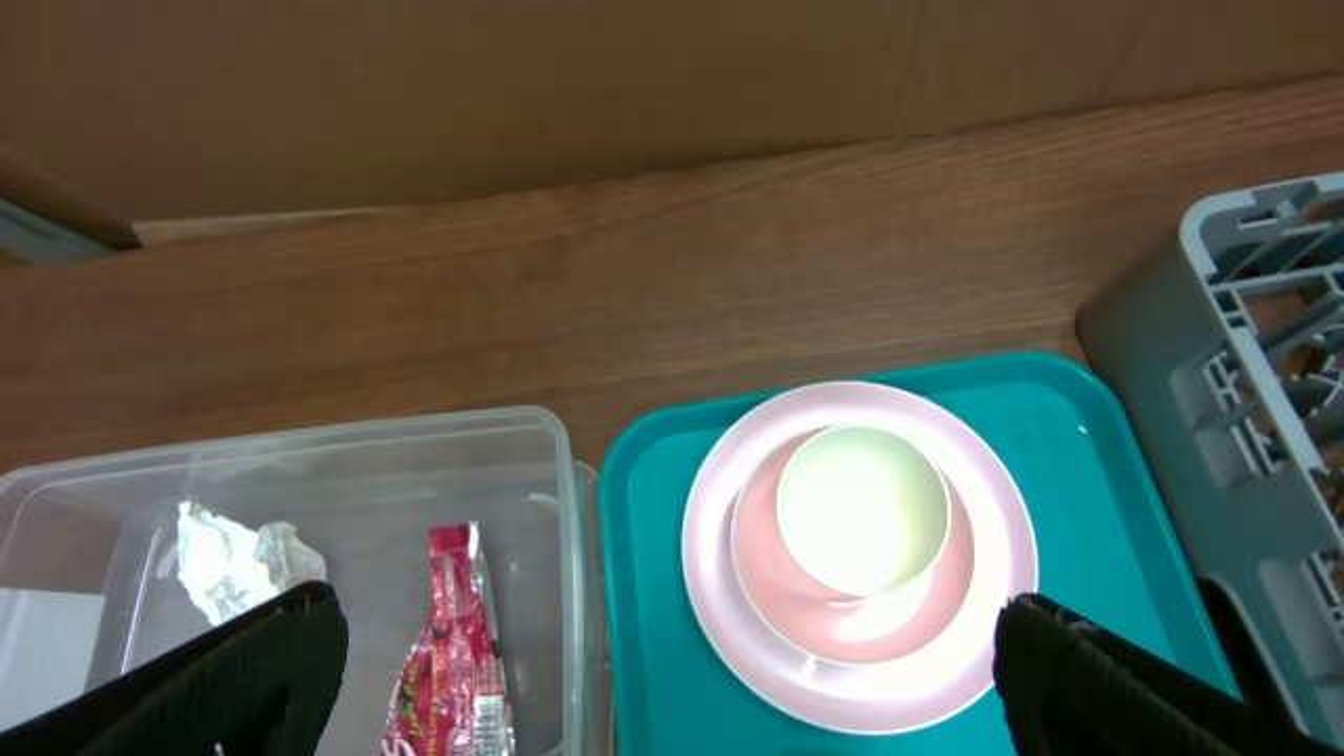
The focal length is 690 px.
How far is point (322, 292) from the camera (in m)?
0.506
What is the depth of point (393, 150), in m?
0.491
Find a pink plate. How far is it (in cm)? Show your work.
Position in the image: (893, 696)
Opposite edges: (785, 710), (925, 402)
Span in pixels = √((925 − 785)² + (710 − 402)²) = 338 px
Actual span ≈ 18.2 cm
Distance from the camera = focal length × actual span ÷ span in pixels = 690 × 18.2 ÷ 338 = 37.2 cm
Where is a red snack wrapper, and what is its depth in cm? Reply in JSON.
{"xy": [450, 717], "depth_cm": 35.6}
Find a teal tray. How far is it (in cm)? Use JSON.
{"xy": [1034, 402], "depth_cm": 40.1}
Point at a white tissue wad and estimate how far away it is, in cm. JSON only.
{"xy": [240, 565], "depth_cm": 36.1}
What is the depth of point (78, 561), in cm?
39.2
